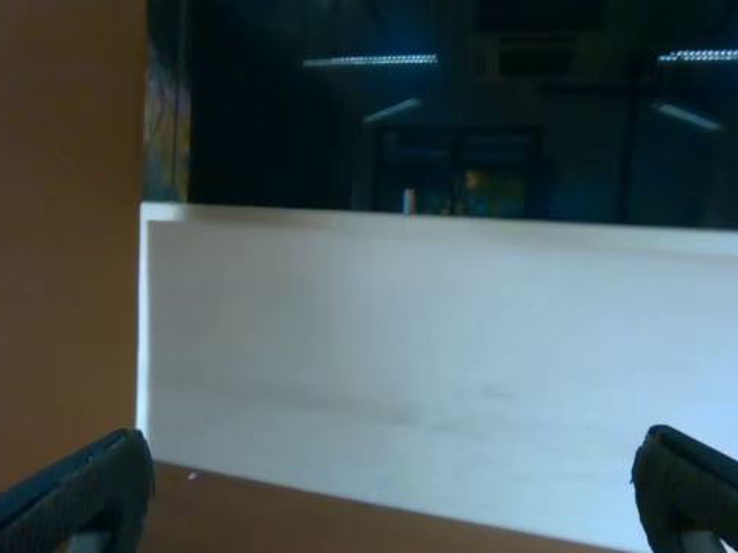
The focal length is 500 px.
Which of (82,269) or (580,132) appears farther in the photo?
(580,132)

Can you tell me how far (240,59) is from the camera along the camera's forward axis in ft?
5.650

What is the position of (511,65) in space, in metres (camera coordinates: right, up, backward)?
(0.414, 0.614, -1.421)

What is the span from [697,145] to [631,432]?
3.404 feet

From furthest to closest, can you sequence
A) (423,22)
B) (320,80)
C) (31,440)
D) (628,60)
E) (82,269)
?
(320,80)
(423,22)
(628,60)
(82,269)
(31,440)

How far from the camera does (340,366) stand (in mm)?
676

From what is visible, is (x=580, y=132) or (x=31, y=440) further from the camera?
(x=580, y=132)

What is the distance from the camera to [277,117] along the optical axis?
1.682m

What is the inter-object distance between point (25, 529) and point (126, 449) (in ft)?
0.074

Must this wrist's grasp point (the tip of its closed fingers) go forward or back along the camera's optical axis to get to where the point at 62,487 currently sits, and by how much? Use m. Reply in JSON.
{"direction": "back", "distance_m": 0.021}

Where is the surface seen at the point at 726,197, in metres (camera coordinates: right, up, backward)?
(0.937, 0.208, -1.236)

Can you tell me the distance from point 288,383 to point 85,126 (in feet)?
1.376

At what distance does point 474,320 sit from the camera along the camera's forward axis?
0.616 m

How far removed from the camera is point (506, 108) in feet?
4.679

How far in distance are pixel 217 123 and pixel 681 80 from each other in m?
1.443

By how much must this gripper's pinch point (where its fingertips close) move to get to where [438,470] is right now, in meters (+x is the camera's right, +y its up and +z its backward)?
(0.085, -0.217, -0.542)

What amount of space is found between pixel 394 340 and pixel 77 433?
1.419ft

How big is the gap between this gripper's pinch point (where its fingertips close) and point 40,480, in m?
0.057

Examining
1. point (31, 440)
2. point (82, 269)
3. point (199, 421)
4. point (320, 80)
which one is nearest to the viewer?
point (31, 440)

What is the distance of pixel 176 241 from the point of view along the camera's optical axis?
0.749 meters

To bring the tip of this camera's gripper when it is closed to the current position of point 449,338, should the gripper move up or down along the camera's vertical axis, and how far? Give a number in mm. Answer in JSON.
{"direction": "down", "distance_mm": 45}

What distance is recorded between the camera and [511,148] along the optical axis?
4.675 feet

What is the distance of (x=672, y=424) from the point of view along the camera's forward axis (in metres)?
0.551

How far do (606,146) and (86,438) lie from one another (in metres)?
1.349

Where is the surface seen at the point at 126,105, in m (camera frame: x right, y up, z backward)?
(-0.335, 0.239, -0.715)

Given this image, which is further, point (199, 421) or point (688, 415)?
point (199, 421)

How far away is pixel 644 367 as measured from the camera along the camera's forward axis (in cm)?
55.7
